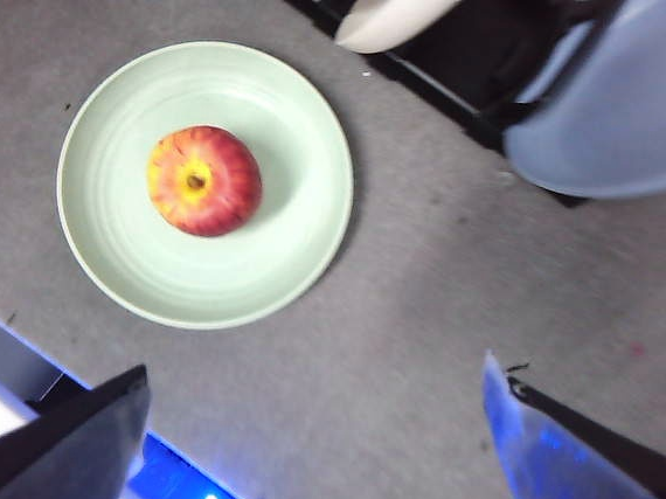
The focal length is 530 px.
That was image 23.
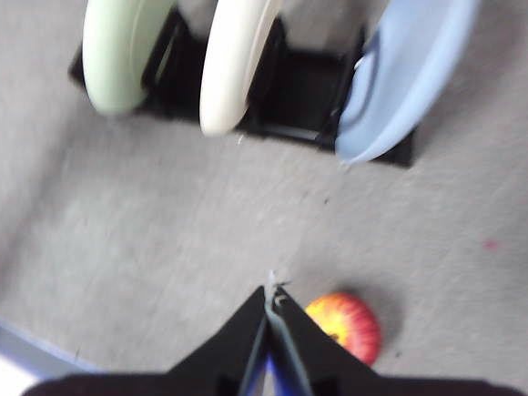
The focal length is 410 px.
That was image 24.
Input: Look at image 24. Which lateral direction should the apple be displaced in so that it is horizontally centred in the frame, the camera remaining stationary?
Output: left
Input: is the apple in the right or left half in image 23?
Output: left
